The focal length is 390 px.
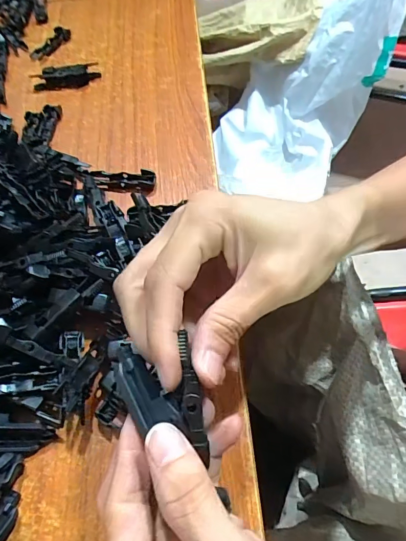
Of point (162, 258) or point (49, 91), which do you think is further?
point (49, 91)

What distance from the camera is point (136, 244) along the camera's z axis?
0.28 metres

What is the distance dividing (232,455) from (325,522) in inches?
7.32

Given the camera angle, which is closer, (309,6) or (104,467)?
(104,467)

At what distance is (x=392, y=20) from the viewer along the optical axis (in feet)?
2.66

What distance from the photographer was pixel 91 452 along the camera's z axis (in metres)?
0.23

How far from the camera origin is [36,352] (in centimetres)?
22.8

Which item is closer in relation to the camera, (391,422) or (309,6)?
(391,422)

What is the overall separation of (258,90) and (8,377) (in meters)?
1.07

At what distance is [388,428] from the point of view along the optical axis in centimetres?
26.4

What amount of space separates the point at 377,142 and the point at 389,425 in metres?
0.93

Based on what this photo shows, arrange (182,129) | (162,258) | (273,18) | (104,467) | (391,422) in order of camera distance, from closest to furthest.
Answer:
(162,258) < (104,467) < (391,422) < (182,129) < (273,18)

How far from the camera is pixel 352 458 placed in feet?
0.94

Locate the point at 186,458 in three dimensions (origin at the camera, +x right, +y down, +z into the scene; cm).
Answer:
(-0.6, 6.8, 14.3)

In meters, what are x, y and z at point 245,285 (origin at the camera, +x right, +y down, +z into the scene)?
(0.018, 0.006, 0.167)

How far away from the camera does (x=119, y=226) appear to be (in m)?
0.27

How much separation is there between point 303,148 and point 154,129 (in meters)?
0.73

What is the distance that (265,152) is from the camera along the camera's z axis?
110.4 cm

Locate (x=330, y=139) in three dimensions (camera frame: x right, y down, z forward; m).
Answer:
(0.315, -0.325, 0.978)

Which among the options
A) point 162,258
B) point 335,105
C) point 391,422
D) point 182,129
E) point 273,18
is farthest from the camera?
point 273,18

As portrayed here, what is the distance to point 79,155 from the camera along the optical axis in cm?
34.6

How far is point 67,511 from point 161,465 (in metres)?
0.11
